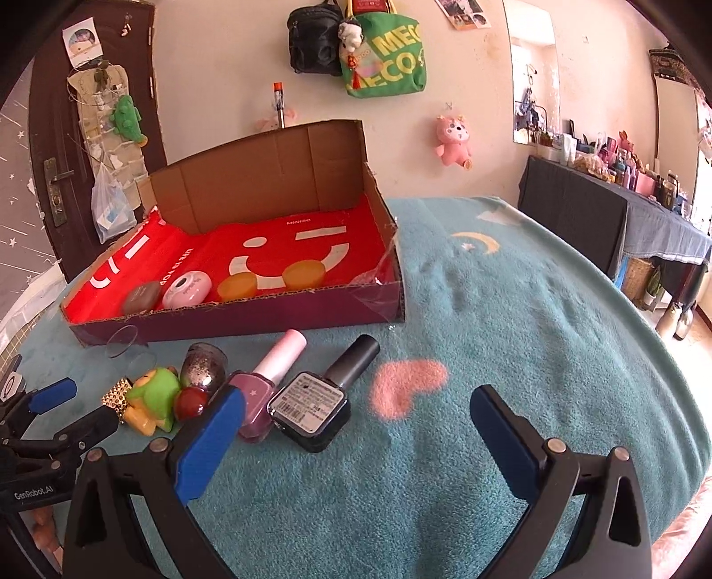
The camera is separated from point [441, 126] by 919 mm.
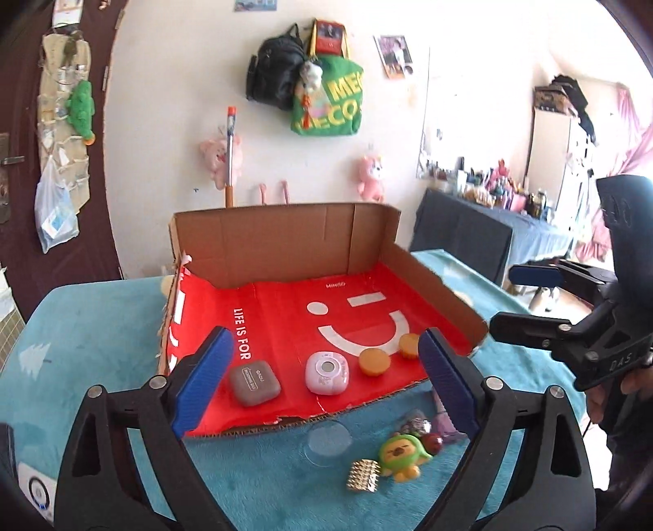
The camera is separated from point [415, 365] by 282 mm.
